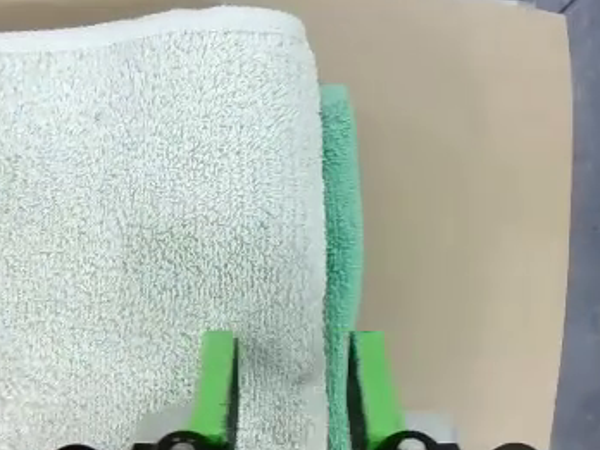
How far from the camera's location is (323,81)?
218 mm

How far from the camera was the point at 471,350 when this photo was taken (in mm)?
236

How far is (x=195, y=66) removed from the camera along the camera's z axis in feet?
0.51

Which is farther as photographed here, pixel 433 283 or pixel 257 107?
pixel 433 283

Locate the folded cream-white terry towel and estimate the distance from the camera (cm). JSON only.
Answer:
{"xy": [52, 280], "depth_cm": 16.3}

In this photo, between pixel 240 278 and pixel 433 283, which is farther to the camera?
pixel 433 283

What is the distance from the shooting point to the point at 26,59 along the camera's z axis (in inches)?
6.30

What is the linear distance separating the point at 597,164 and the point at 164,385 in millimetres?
1255

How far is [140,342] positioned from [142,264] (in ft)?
0.07

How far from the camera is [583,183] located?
47.68 inches

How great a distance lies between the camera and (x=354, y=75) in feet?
0.72

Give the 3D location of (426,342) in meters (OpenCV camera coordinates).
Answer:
(0.048, 0.045, 0.233)

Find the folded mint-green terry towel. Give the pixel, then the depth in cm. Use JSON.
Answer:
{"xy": [342, 299], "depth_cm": 20.0}

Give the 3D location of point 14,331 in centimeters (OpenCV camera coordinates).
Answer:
(-8.0, 3.1, 16.3)

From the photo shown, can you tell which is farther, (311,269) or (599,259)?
(599,259)

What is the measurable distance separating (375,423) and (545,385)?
0.524 feet

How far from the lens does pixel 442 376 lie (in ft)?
0.77

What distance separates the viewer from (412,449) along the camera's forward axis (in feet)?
0.35
